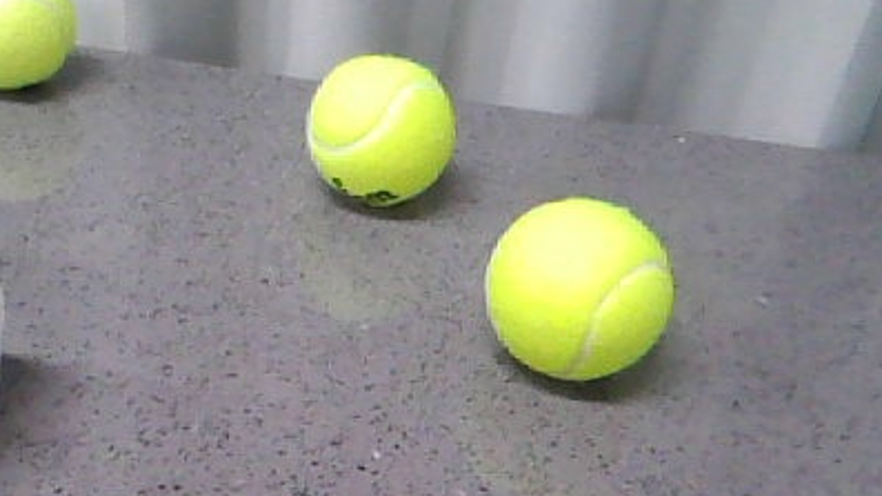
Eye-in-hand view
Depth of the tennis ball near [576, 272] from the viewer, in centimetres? 38.2cm
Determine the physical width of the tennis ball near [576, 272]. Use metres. 0.066m
